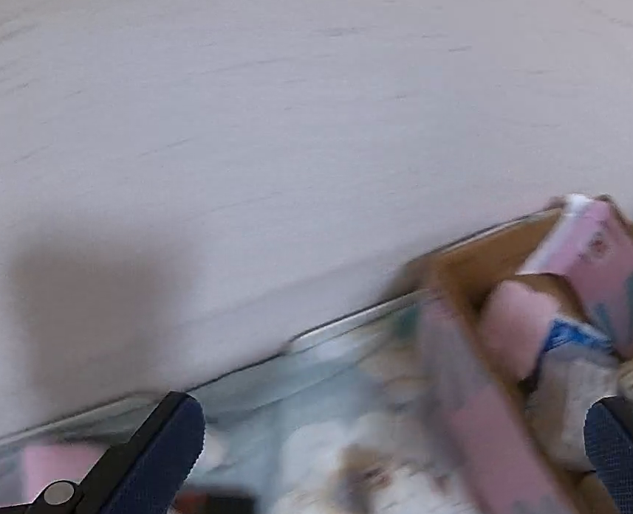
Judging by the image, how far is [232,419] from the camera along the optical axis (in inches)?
12.52

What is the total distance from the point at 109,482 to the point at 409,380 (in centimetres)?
28.8

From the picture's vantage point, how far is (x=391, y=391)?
1.099ft

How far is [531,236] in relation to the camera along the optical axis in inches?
12.36

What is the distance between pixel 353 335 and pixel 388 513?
5.47 inches

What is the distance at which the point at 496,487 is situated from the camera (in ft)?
0.88

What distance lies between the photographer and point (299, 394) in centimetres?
33.2

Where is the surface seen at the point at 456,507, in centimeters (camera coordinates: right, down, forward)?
(9.8, 18.4, 28.7)

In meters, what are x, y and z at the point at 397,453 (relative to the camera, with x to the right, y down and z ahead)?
(0.056, 0.145, 0.312)

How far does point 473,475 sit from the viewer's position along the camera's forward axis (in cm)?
29.4

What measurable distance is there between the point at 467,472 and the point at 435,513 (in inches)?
1.57

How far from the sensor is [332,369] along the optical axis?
340 millimetres

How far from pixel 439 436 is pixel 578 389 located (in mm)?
110

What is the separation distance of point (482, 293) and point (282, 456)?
20.2 cm

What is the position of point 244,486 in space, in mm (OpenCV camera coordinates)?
(-58, 165, 301)

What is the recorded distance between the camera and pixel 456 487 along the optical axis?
0.968 feet

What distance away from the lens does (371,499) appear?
295 mm
